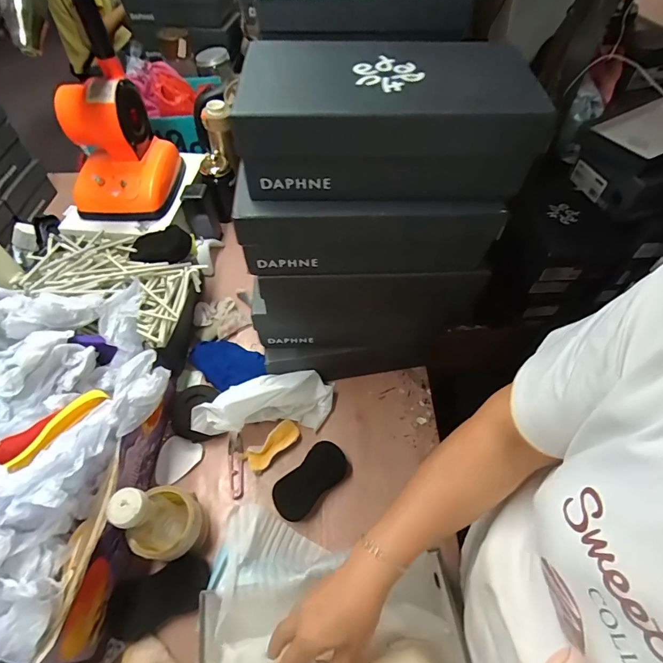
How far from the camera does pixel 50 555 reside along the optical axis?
0.44m

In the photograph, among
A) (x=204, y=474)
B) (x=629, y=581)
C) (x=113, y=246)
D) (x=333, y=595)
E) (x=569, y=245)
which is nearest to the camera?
(x=629, y=581)

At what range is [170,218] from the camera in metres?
0.82

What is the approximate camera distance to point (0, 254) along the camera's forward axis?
28.09 inches

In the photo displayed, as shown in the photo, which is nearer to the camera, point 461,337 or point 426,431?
point 426,431

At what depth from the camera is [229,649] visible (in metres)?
0.45

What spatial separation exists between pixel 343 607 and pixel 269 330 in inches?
14.63

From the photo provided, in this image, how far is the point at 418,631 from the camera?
467 mm

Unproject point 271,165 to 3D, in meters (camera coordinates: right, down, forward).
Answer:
(-0.060, -0.165, 0.397)

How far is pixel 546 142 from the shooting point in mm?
385

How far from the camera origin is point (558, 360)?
317mm

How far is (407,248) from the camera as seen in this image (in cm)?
46.8

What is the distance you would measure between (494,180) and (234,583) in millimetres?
538

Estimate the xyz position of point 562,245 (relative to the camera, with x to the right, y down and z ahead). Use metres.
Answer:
(0.547, -0.204, 0.944)

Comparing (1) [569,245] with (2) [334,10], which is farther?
(1) [569,245]

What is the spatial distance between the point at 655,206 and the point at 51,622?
3.990 feet

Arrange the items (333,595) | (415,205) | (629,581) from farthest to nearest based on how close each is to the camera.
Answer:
1. (415,205)
2. (333,595)
3. (629,581)

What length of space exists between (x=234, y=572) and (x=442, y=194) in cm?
49.6

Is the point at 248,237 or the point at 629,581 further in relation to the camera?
the point at 248,237

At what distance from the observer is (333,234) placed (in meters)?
0.45

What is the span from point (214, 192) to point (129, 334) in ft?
1.51

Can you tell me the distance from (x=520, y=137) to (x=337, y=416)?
48.0 cm

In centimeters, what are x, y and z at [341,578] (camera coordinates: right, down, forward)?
(1.0, 24.0, 38.5)
